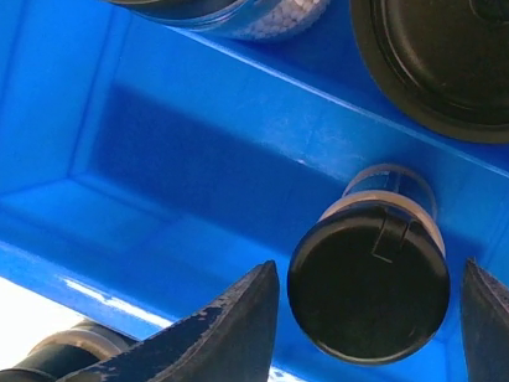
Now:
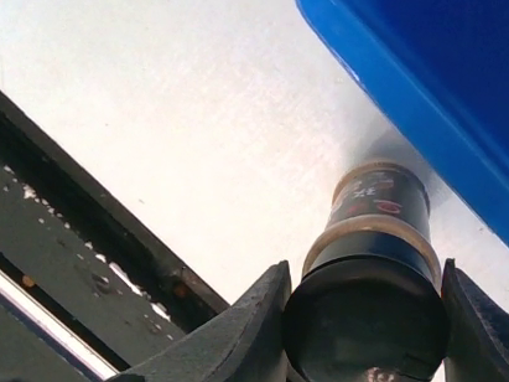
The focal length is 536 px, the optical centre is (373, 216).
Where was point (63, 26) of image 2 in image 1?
out of view
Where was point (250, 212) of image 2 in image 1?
hidden
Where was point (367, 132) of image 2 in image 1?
hidden
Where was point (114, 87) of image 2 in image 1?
out of view
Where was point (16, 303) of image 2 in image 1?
out of view
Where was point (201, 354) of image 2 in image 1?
on the gripper
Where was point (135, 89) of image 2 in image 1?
out of view
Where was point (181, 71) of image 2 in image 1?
out of view
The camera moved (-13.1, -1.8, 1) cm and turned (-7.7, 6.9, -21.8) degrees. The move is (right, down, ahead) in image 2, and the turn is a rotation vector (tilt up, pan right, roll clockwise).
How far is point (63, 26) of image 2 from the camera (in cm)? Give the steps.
Same point in image 1: out of view, so can't triangulate
Depth ≈ 22.5 cm
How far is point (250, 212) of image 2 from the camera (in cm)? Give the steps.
Same point in image 1: hidden, so can't triangulate
Depth ≈ 24.7 cm
